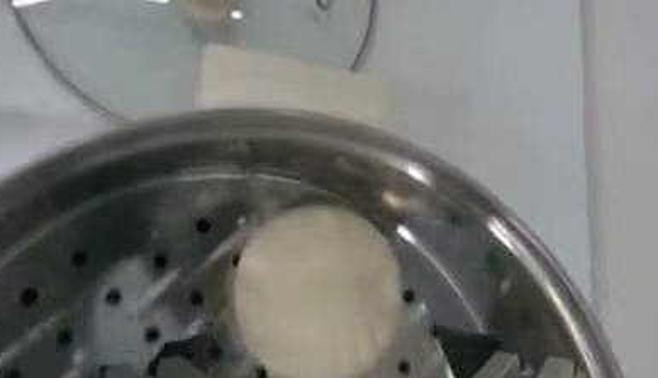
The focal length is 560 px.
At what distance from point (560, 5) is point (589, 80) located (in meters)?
0.076

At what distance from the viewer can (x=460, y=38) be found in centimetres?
49.9

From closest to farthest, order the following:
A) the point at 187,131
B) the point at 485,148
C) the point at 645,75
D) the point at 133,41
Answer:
1. the point at 187,131
2. the point at 133,41
3. the point at 485,148
4. the point at 645,75

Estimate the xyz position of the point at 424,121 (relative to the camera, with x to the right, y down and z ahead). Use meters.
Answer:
(0.079, -0.056, 0.471)

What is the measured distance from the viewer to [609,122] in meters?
0.523

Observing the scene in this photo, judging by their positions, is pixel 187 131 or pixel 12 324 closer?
pixel 187 131

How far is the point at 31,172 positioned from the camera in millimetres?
166

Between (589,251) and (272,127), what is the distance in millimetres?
398

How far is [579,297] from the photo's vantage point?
232 millimetres

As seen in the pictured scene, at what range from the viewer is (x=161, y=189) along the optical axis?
24.4cm

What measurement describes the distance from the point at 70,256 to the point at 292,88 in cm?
11.6

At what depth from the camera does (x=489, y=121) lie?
49.2 centimetres

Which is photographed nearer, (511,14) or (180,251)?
(180,251)

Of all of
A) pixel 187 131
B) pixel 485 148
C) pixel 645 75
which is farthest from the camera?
pixel 645 75

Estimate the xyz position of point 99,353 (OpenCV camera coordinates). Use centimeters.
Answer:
(-9.6, 6.9, 22.6)

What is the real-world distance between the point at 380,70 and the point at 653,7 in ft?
1.015

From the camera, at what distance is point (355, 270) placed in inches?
9.51

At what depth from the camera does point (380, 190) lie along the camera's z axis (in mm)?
236

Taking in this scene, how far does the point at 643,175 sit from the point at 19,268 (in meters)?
0.515

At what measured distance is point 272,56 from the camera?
22.8 centimetres

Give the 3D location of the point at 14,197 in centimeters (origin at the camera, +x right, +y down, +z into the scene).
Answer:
(-9.5, 0.3, 16.4)

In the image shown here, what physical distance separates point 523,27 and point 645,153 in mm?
163
